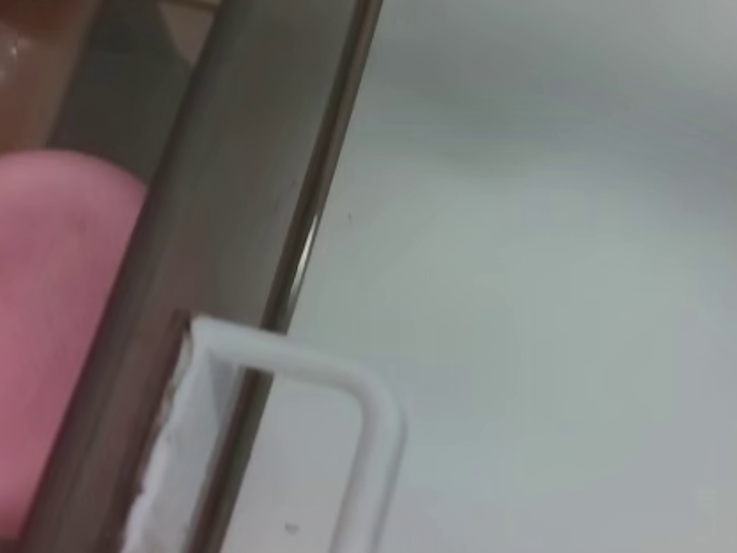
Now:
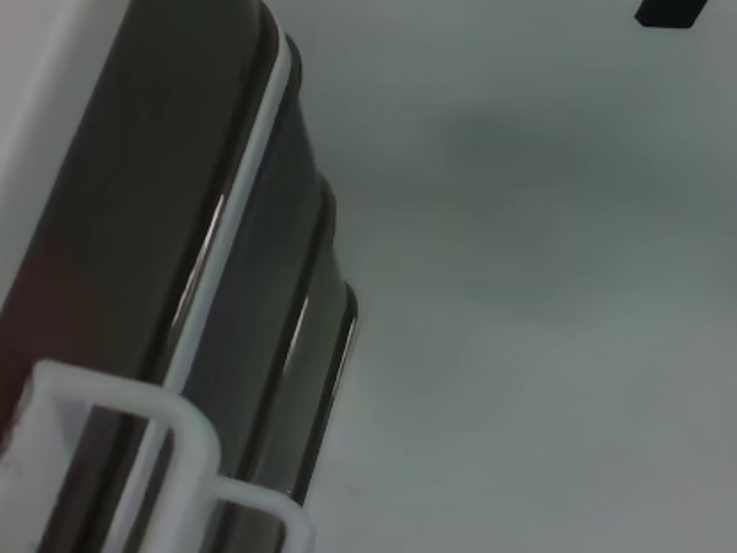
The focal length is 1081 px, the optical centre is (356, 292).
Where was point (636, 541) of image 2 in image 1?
[515, 441]
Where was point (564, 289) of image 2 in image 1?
[448, 191]
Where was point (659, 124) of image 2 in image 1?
[546, 22]
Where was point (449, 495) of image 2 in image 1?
[329, 398]
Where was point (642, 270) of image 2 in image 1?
[526, 171]
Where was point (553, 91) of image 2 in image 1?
out of view
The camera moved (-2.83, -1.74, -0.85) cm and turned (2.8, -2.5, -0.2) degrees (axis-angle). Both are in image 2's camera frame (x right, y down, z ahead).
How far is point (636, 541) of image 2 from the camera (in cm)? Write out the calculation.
Same point in image 1: (515, 441)
Lens distortion: small
Without the rotation = (515, 441) rotated by (-2.8, 2.5, 0.2) degrees = (564, 497)
Disparity in x = 564 - 636 = -72 px
Pixels from centre = 564 - 356 = 208 px
Depth = (focal length * move right - pixels from centre * move ahead) / disparity = (1081 * (-2.83) - 208 * (-0.85)) / (-72) = (-3059.23 - (-176.8)) / (-72) = -2882.43 / (-72) = 40.0 cm
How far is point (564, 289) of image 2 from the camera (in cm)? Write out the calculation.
Same point in image 1: (448, 191)
Lens distortion: small
Without the rotation = (448, 191) rotated by (-2.8, 2.5, 0.2) degrees = (496, 244)
Disparity in x = 496 - 564 = -68 px
Pixels from centre = 496 - 356 = 140 px
Depth = (focal length * move right - pixels from centre * move ahead) / disparity = (1081 * (-2.83) - 140 * (-0.85)) / (-68) = (-3059.23 - (-119)) / (-68) = -2940.23 / (-68) = 43.2 cm
